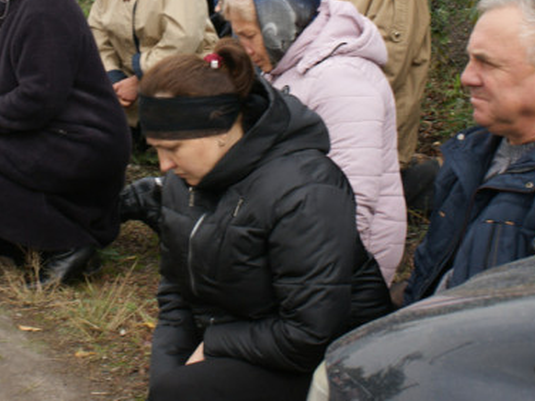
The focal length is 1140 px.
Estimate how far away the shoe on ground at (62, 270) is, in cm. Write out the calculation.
Opposite edges: (36, 278), (100, 261)
Actual span ~ 27.1 cm
Apparent span = sqrt((100 - 36)**2 + (278 - 261)**2) = 66 px
Distance from the camera = focal length * actual span / apparent span = 1140 * 27.1 / 66 = 468.1 cm
